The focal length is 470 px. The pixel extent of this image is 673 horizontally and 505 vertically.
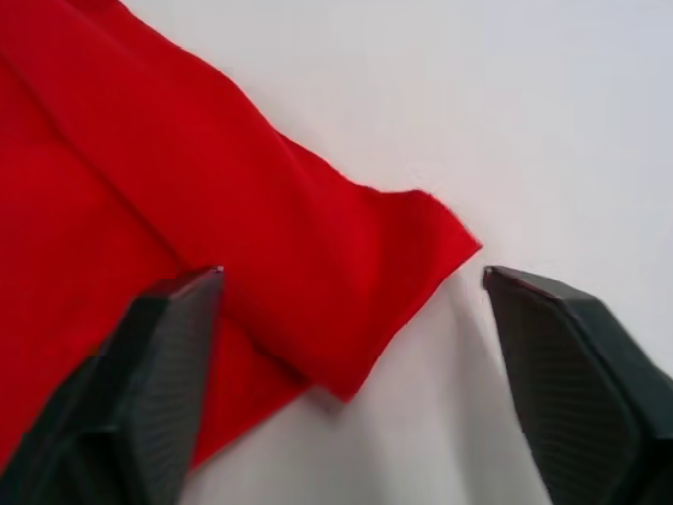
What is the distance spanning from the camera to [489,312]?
4.34 inches

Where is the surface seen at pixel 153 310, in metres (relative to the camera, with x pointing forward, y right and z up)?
(0.070, -0.027, -0.009)

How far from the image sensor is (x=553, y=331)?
2.84 inches

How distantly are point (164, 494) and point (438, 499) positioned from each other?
52mm

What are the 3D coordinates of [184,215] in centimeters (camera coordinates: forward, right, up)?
(12.1, -3.9, 1.0)

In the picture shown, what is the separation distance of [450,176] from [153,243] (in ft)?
0.28

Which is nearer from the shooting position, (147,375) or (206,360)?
(147,375)

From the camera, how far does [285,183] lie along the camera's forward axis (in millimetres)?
125

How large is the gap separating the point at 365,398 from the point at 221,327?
36 mm

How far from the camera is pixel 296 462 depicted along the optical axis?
9.5 cm

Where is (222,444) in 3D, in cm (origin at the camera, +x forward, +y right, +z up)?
(9.7, -2.4, -4.0)

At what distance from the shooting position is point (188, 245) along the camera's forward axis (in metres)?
0.12

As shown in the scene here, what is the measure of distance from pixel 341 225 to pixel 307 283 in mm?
19

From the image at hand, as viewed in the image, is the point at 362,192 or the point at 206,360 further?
the point at 362,192

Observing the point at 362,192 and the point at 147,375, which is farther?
the point at 362,192

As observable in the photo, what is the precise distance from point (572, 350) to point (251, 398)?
65 mm

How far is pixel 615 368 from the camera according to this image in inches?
2.41

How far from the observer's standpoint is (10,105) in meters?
0.15

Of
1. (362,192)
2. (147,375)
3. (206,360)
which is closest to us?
(147,375)

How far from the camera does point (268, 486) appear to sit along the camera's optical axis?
93mm

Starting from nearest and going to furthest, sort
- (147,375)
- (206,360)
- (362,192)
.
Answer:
(147,375), (206,360), (362,192)

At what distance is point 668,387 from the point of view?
0.06m
